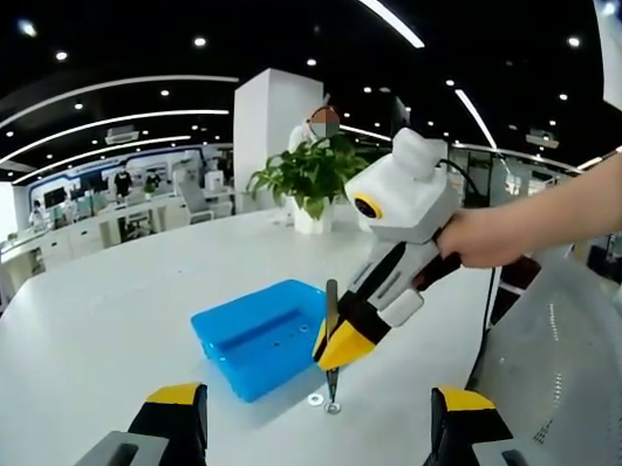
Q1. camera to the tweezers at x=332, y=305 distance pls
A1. About 7.7 in

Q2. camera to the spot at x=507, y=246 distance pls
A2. About 6.4 in

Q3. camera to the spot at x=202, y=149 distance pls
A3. About 182.9 in

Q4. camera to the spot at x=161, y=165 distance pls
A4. About 169.3 in

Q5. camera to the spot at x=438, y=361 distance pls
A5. About 9.6 in

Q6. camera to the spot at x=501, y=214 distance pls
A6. About 6.4 in

